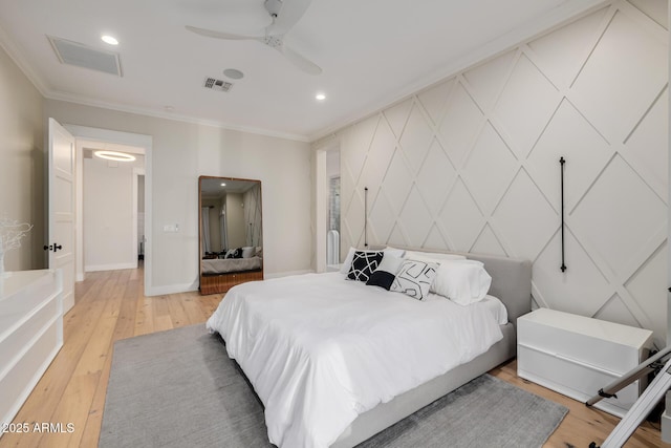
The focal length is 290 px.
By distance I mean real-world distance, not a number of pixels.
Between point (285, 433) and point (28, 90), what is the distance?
14.3 ft

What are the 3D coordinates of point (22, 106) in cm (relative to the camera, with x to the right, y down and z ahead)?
(-327, -123, 302)

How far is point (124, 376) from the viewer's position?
2154 mm

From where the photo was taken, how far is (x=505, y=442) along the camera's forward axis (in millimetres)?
1520

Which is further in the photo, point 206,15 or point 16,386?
point 206,15

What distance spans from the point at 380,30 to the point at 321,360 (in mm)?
2598

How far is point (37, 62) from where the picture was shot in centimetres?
296

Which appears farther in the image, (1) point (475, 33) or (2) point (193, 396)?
(1) point (475, 33)

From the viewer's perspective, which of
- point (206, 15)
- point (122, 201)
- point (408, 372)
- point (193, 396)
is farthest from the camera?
point (122, 201)

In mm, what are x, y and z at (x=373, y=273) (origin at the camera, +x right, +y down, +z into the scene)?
(372, 479, 2803)

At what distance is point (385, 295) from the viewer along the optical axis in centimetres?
239

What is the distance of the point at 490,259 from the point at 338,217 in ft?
16.0

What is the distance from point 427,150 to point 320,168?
2.57m

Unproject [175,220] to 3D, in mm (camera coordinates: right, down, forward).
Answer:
(-2489, -49, 4488)

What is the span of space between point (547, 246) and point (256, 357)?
2420mm

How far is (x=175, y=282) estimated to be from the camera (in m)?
4.48

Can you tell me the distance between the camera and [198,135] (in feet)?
15.2

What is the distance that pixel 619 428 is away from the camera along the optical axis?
1138 mm

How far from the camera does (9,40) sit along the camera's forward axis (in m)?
2.58

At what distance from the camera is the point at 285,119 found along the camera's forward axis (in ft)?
15.1

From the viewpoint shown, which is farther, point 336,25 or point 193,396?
point 336,25

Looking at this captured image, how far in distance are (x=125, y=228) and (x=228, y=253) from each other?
3.90 m

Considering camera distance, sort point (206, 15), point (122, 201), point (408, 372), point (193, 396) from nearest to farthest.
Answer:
point (408, 372) < point (193, 396) < point (206, 15) < point (122, 201)
